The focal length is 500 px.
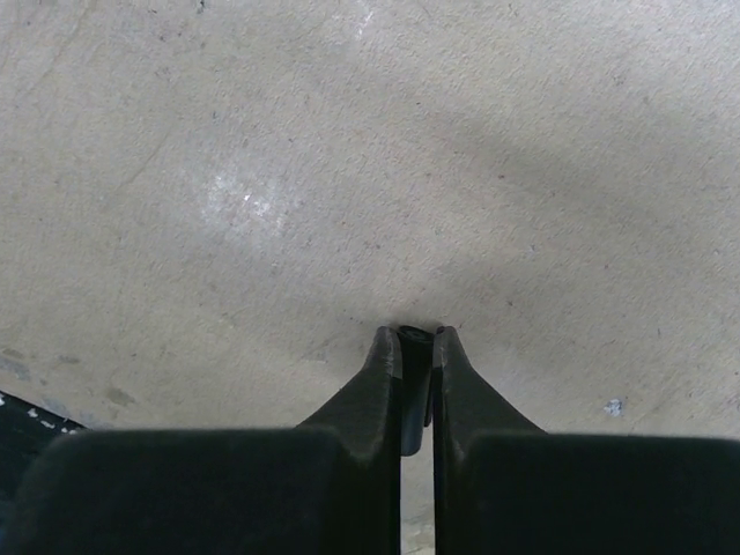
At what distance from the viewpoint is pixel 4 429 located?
0.607 ft

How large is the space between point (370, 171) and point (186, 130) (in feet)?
0.17

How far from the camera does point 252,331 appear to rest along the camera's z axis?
0.525ft

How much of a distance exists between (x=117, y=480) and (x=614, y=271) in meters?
0.14

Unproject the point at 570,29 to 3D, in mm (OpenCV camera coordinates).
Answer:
(49, -61, 118)

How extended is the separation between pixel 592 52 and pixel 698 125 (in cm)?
3.4

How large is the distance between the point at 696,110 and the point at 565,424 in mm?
100

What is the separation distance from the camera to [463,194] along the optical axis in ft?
0.45

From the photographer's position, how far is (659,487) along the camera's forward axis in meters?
0.03

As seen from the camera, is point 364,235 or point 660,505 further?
point 364,235

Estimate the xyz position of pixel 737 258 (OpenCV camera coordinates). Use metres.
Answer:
(0.103, -0.005, 0.130)

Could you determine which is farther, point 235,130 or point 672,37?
point 235,130

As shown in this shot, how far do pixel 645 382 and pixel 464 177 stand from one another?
85mm

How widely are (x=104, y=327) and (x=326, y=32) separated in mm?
113

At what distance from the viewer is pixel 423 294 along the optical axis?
0.483 feet

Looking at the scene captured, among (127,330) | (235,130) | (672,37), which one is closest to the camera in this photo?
(672,37)

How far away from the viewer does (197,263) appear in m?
0.15

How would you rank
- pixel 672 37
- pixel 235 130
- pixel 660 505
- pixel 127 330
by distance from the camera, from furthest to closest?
pixel 127 330
pixel 235 130
pixel 672 37
pixel 660 505

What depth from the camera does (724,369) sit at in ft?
0.46

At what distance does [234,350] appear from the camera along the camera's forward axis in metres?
0.16

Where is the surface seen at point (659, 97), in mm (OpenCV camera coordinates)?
(73, -46, 120)

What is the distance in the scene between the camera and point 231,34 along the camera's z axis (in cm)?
13.1

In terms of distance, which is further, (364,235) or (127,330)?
(127,330)
